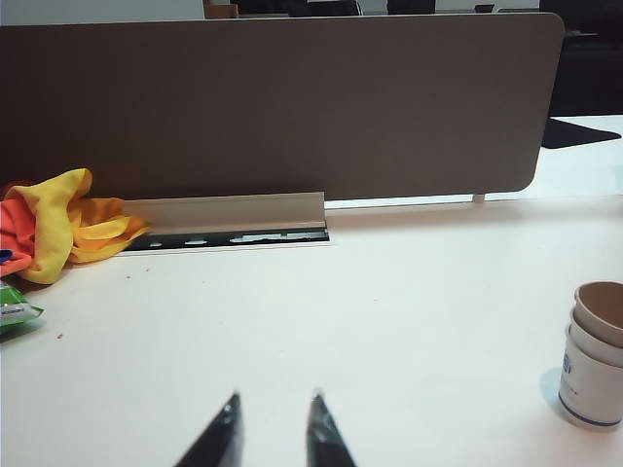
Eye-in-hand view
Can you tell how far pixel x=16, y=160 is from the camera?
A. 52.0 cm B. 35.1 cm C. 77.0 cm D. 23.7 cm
C. 77.0 cm
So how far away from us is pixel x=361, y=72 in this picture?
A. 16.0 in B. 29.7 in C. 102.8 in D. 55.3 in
B. 29.7 in
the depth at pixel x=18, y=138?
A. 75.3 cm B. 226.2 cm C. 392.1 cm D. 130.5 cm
A. 75.3 cm
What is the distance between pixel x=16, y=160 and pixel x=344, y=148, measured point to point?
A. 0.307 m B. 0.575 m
B. 0.575 m
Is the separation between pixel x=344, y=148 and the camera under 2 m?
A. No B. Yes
B. Yes
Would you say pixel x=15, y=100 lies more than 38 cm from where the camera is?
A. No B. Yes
B. Yes
